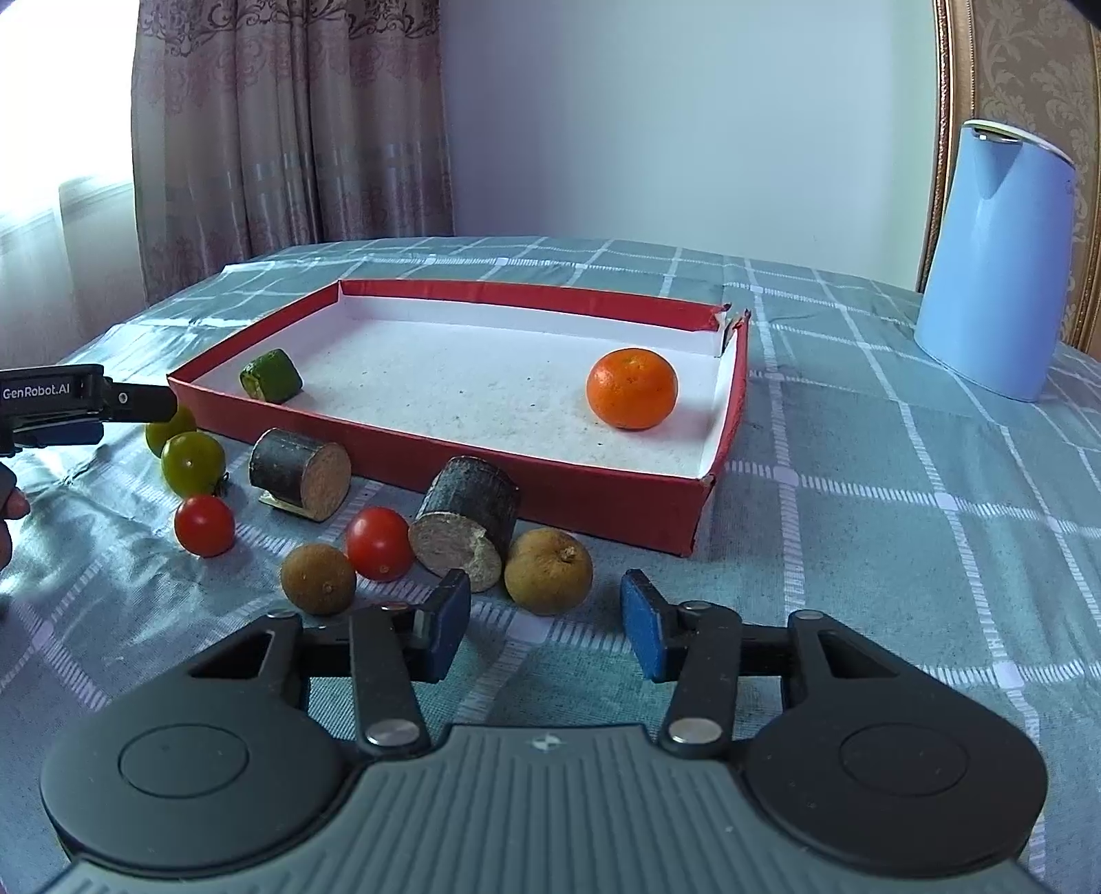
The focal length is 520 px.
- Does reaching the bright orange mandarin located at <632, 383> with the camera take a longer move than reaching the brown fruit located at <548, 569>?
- Yes
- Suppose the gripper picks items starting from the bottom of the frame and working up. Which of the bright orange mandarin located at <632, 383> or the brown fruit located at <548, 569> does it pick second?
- The bright orange mandarin
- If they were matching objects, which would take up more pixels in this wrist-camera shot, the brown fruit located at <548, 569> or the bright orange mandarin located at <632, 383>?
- The brown fruit
